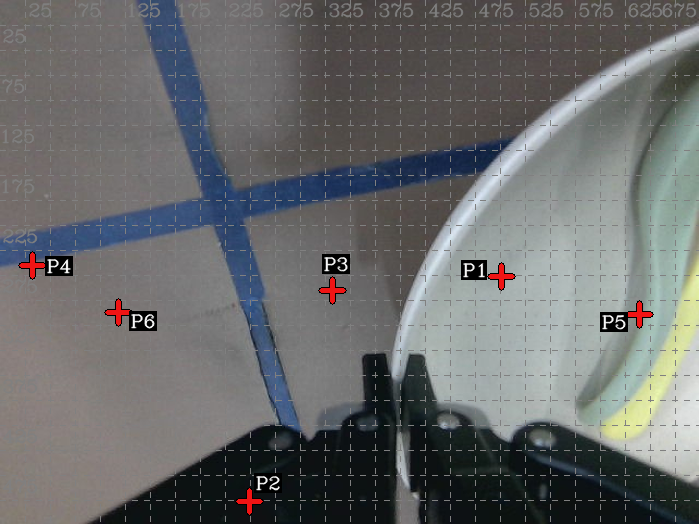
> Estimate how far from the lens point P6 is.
Approximately 18.1 cm.
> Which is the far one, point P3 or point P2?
Point P3 is farther.
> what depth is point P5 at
About 17.2 cm from the camera.
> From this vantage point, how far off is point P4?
16.9 cm.
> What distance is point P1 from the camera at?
That's 15.7 cm.
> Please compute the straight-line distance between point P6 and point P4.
Best guess: 3.1 cm.
